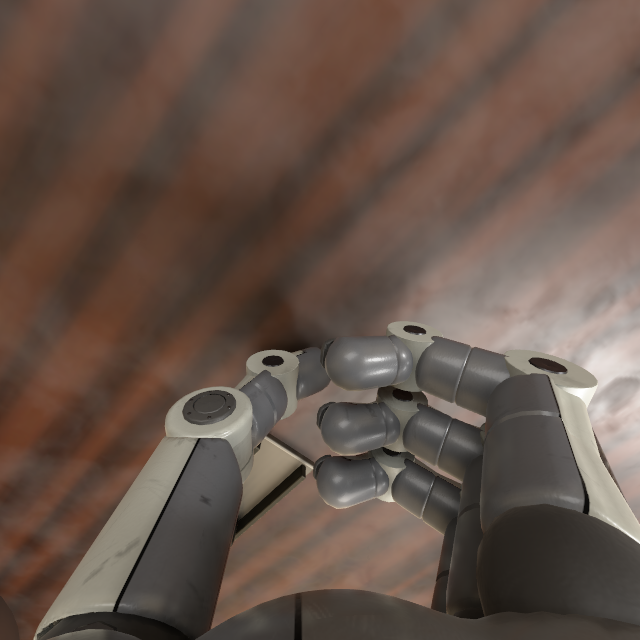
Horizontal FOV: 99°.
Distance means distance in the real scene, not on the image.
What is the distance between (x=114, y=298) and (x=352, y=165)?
0.477 feet

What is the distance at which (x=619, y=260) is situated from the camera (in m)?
0.15

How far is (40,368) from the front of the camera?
0.16m

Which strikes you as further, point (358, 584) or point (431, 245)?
point (358, 584)

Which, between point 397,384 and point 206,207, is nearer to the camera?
point 397,384

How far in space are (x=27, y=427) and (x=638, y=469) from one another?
1.446 ft

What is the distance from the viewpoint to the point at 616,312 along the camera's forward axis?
16.6 centimetres

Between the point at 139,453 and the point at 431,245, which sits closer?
the point at 431,245

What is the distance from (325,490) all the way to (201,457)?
0.06 meters

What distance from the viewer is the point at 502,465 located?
0.176 ft

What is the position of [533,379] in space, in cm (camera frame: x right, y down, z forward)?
(5.9, 1.6, 7.5)

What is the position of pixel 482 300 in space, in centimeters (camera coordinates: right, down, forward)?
(9.5, -1.1, 16.0)

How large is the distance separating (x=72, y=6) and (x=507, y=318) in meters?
0.25

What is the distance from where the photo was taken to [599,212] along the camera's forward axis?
14.5 centimetres

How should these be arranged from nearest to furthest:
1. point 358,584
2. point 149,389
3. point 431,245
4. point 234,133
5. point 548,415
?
1. point 548,415
2. point 234,133
3. point 431,245
4. point 149,389
5. point 358,584

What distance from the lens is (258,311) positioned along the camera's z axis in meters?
0.16

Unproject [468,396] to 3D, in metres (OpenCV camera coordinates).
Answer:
(0.049, 0.025, 0.089)

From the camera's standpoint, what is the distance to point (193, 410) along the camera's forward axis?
0.09m

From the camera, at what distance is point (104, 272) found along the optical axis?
146 millimetres

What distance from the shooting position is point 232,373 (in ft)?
0.56

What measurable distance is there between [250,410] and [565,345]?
0.639 ft

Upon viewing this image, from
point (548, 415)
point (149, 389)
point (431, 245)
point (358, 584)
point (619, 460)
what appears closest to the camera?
point (548, 415)

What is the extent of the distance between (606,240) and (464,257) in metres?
0.08
